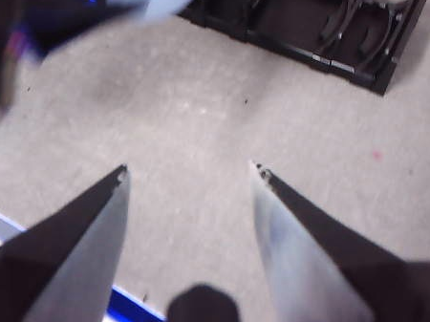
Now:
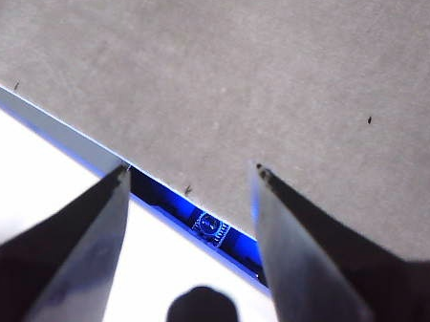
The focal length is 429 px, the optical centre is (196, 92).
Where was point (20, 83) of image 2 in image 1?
[0, 202]
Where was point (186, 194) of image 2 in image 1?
[144, 301]
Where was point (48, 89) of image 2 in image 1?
[25, 207]
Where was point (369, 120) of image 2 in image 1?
hidden
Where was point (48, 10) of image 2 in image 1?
[32, 140]
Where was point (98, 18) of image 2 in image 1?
[76, 148]
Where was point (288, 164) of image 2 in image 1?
[228, 273]
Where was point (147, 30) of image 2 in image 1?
[117, 159]
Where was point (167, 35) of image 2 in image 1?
[133, 164]
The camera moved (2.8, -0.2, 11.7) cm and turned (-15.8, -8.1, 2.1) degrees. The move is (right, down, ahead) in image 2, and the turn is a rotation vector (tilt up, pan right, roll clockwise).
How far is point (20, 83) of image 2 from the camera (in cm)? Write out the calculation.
Same point in image 1: (0, 202)
Lens distortion: small
Without the rotation = (0, 202) rotated by (15.8, 8.1, -2.1) degrees = (76, 84)
Parallax in x = 76 - 20 = 56 px
Pixels from centre = 76 - 196 = -120 px
Depth = (focal length × move right - pixels from centre × move ahead) / parallax = (429 × 2.8 - (-120) × 11.7) / 56 = (1201.2 - (-1404)) / 56 = 2605.2 / 56 = 46.5 cm
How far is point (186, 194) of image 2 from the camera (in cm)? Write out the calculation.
Same point in image 1: (144, 301)
Lens distortion: small
Without the rotation = (144, 301) rotated by (15.8, 8.1, -2.1) degrees = (212, 169)
Parallax in x = 212 - 186 = 26 px
Pixels from centre = 212 - 196 = 16 px
Depth = (focal length × move right - pixels from centre × move ahead) / parallax = (429 × 2.8 - 16 × 11.7) / 26 = (1201.2 - 187.2) / 26 = 1014 / 26 = 39.0 cm
